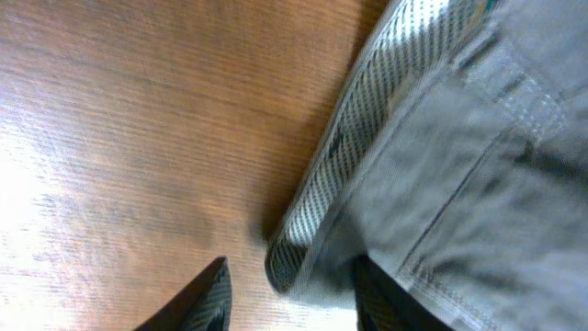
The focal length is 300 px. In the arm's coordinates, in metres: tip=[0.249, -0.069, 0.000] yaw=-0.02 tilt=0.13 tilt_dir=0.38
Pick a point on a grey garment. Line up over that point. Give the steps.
Grey garment: at (460, 205)
Going straight down, the gripper lands at: (290, 258)
Error right in the picture ≈ 0.060 m
Error up in the picture ≈ 0.016 m
Picture right, in the arm's axes = (cos(yaw), sin(yaw)) = (cos(-0.02), sin(-0.02)) = (1.000, -0.020)
Picture up, in the arm's axes = (-sin(yaw), cos(yaw)) = (0.020, 1.000)
Move = error right · picture right + error up · picture up = 0.060 · (1.000, -0.020) + 0.016 · (0.020, 1.000) = (0.060, 0.015) m
Target = tip + move = (0.249, -0.069) + (0.060, 0.015) = (0.309, -0.054) m
Length of the move = √(0.060² + 0.015²) = 0.062 m
Lined up already (within 0.02 m)? 0.062 ≥ 0.02, so no
